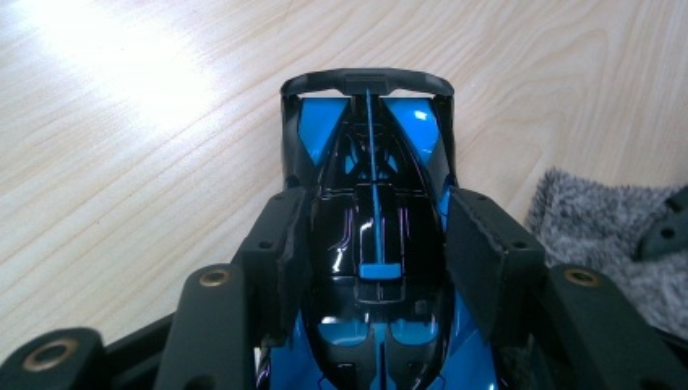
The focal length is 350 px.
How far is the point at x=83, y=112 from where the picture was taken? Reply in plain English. Along the camera's viewing axis, the point at x=83, y=112 is 173 millimeters out.
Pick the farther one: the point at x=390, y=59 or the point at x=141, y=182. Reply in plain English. Comparing how far the point at x=390, y=59 and the point at x=141, y=182 are from the camera, the farther is the point at x=390, y=59.
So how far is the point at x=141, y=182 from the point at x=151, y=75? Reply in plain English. A string stretched from the point at x=141, y=182 to the point at x=151, y=75 would measure 72 millimeters.
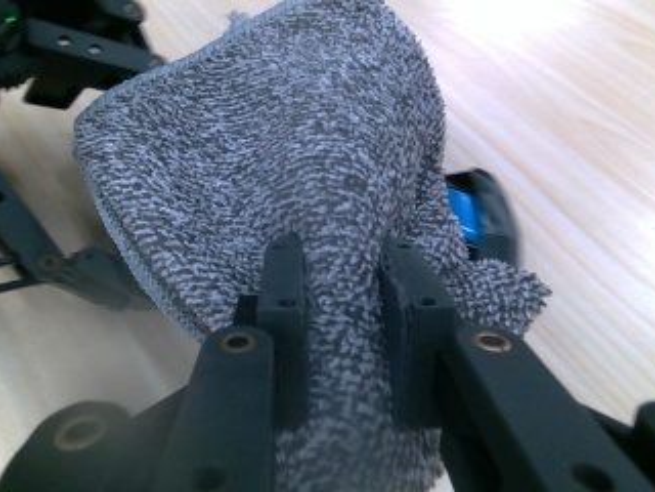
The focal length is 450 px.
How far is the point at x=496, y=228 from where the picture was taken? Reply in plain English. Along the camera's viewing axis, the point at x=496, y=228 is 161 millimeters out.
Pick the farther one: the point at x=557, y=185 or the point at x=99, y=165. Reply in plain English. Comparing how far the point at x=557, y=185 and the point at x=99, y=165 are from the camera, the farther is the point at x=557, y=185.
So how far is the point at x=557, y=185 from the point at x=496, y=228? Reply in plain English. A string stretched from the point at x=557, y=185 to the point at x=496, y=228 would measure 72 millimeters.
